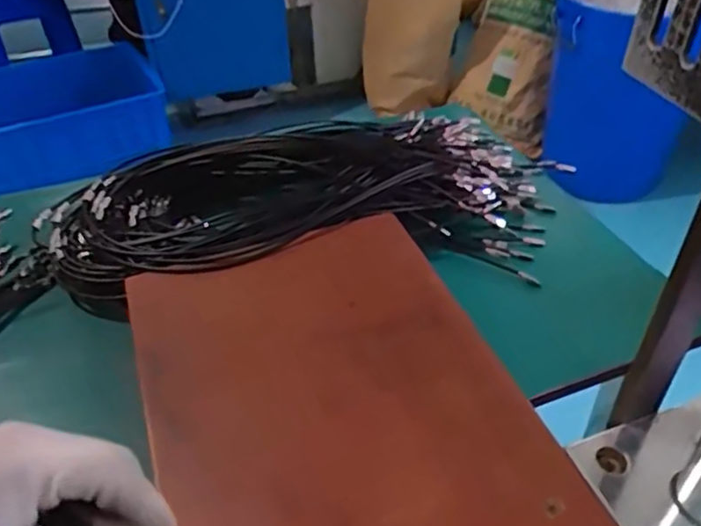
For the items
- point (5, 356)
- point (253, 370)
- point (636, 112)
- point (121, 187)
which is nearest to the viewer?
point (253, 370)

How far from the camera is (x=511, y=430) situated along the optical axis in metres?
0.45

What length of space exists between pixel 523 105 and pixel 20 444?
79.43 inches

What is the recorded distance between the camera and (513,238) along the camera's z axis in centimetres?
70.2

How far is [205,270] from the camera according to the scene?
62.1 cm

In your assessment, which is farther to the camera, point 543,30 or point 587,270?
point 543,30

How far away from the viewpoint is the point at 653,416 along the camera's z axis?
1.487 ft

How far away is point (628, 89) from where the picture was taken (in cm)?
180.2

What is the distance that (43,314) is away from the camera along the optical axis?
655 millimetres

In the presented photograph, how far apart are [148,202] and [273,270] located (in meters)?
0.23

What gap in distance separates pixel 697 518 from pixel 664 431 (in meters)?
0.08

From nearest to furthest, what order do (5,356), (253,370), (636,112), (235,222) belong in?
1. (253,370)
2. (5,356)
3. (235,222)
4. (636,112)

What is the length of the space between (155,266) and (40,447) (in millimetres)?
366

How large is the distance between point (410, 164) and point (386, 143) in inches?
1.69

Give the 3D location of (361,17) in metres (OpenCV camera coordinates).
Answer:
(0.043, -0.919, 2.452)

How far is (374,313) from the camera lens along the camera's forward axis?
55.8cm

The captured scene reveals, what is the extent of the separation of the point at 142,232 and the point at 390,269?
0.28 meters

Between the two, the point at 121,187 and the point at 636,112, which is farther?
the point at 636,112

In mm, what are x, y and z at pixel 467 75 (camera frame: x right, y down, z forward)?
(372, -597, 2075)

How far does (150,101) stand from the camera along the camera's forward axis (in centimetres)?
231.9

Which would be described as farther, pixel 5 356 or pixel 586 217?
pixel 586 217

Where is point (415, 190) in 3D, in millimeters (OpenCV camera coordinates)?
(71, -79, 709)

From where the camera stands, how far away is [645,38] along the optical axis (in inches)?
13.54
